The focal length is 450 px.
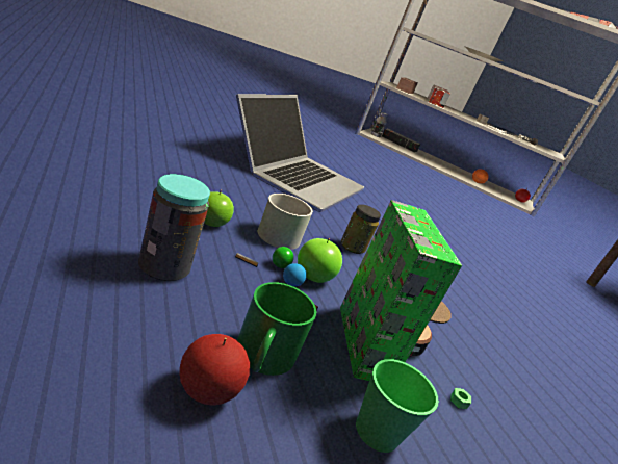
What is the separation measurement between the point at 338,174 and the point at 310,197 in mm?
283

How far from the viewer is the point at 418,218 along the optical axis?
25.98 inches

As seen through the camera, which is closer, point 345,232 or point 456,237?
point 345,232

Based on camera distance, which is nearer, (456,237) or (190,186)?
(190,186)

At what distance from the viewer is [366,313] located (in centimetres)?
66.0

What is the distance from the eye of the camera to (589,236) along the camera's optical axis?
75.08 inches

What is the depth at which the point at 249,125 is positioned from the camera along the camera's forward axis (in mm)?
1170

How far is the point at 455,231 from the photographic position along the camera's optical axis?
1.359 metres

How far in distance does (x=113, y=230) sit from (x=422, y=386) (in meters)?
0.539

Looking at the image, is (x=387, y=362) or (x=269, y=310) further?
(x=269, y=310)

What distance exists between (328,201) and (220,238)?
0.406 m

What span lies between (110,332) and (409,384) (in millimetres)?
379

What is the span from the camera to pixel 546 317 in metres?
1.048

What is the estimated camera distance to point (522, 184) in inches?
95.47

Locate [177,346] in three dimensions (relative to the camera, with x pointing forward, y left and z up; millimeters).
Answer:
(576, 168, -147)

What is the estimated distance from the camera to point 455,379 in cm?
72.2

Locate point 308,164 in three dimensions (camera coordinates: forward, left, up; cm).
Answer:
(138.6, 0.2, 20.6)
